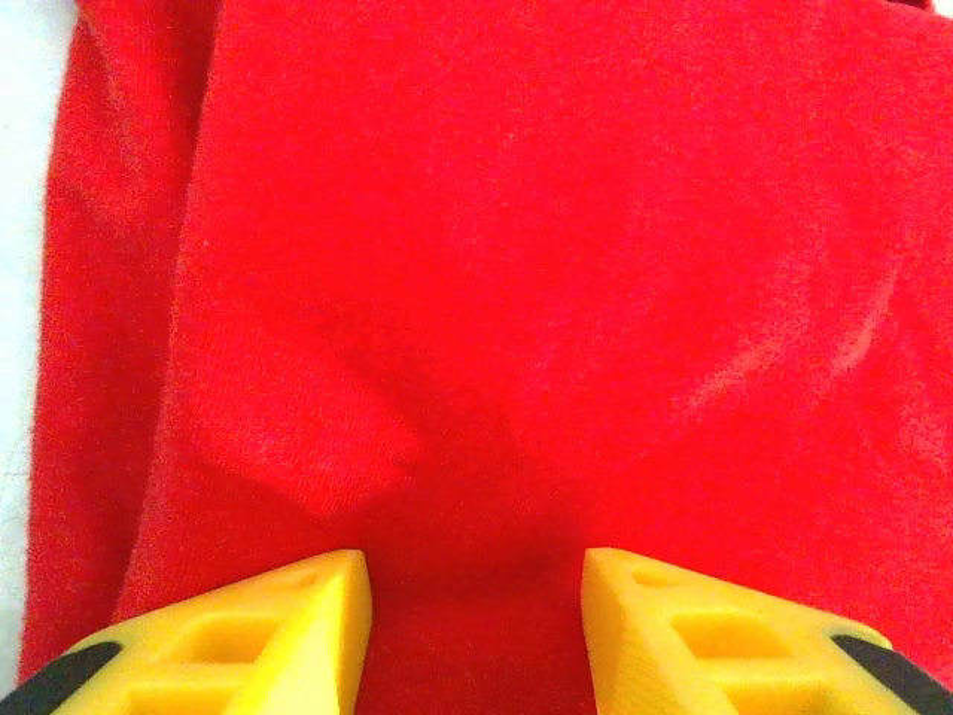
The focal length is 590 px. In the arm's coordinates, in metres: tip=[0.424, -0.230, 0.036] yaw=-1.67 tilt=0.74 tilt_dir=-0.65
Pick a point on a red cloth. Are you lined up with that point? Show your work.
Red cloth: at (474, 291)
Where the gripper would land if lowered straight down: (465, 577)
Offset right in the picture ≈ 0.001 m
Offset up in the picture ≈ 0.048 m
Picture right, in the arm's axes = (cos(yaw), sin(yaw)) = (cos(-1.67), sin(-1.67)) = (-0.099, -0.995)
Picture up, in the arm's axes = (-sin(yaw), cos(yaw)) = (0.995, -0.099)
Move = offset right · picture right + offset up · picture up = 0.001 · (-0.099, -0.995) + 0.048 · (0.995, -0.099) = (0.048, -0.006) m
Target = tip + move = (0.424, -0.230) + (0.048, -0.006) = (0.472, -0.236) m
Length of the move = √(0.048² + (-0.006)²) = 0.048 m
Lined up (within 0.02 m)? 0.048 ≥ 0.02, so no
